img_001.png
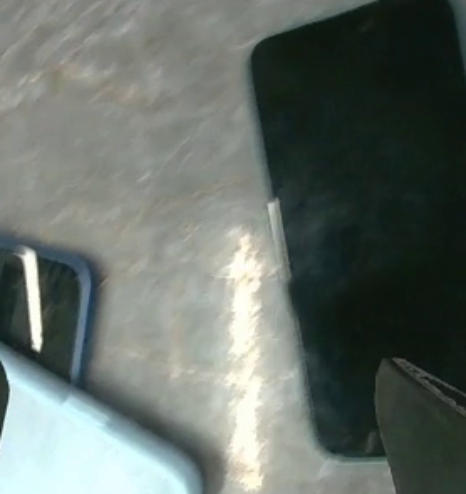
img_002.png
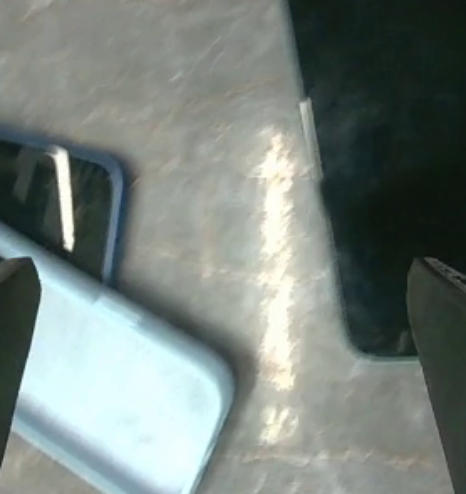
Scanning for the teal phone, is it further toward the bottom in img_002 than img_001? no
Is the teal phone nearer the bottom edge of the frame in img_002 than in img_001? no
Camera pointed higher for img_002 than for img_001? no
